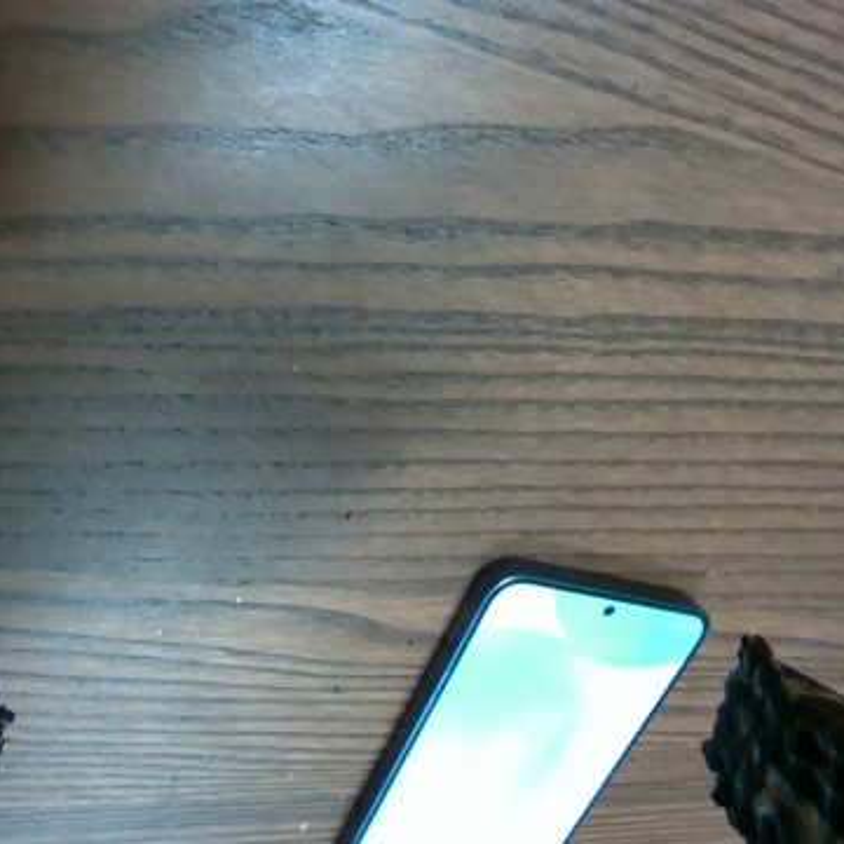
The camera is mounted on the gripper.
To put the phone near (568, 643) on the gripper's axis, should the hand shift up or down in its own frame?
down
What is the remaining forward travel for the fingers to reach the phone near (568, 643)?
around 3 inches
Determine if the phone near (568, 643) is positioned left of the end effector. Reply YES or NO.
NO
